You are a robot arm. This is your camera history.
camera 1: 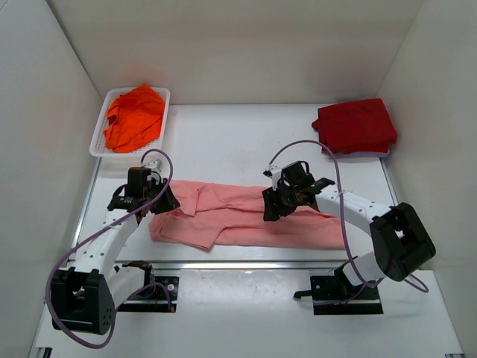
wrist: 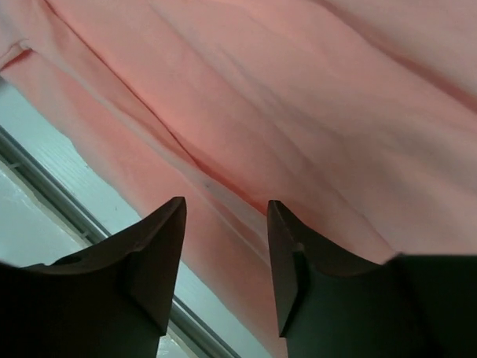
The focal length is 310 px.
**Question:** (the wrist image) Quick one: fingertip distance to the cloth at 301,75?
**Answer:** 7.8 cm

